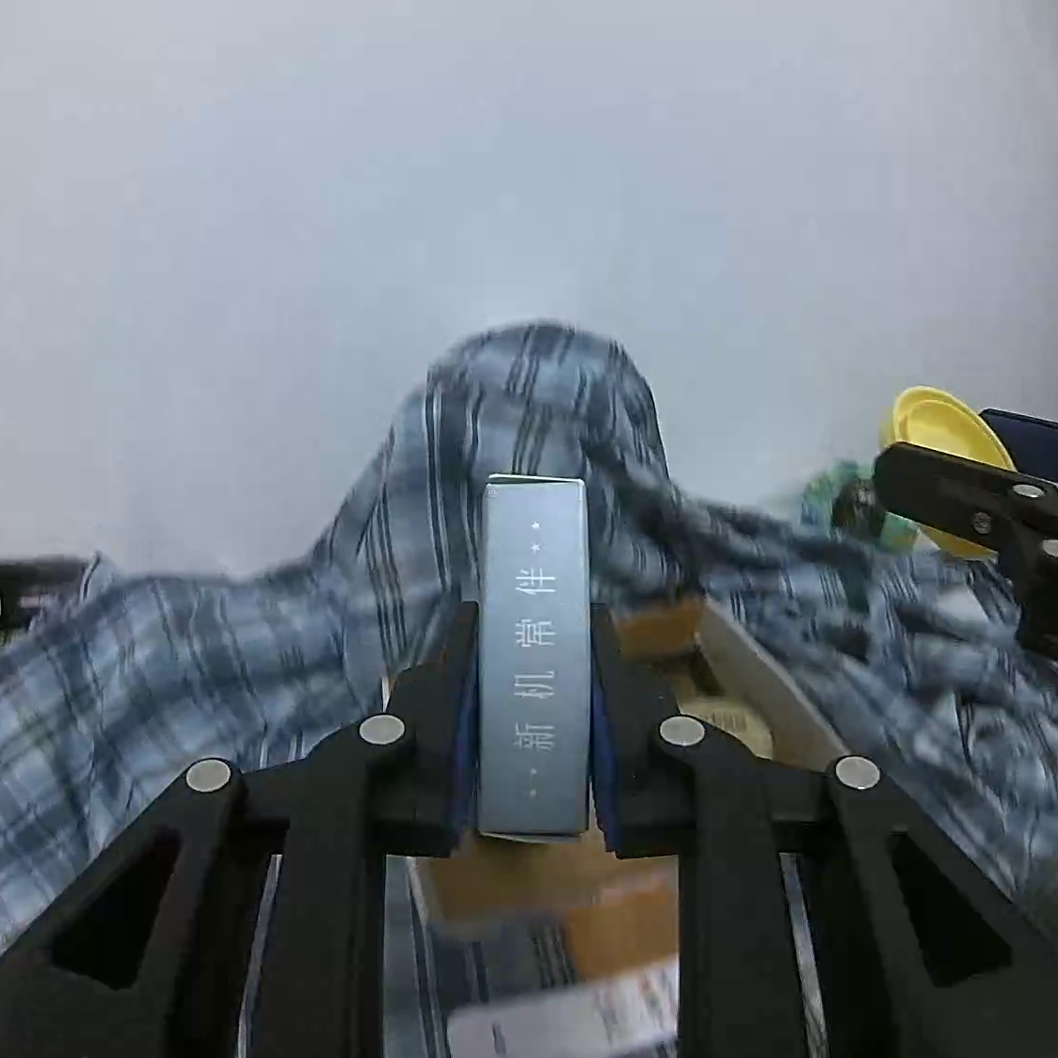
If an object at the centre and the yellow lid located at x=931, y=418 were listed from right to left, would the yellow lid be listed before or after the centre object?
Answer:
before
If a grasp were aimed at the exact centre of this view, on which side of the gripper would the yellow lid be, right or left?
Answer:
right
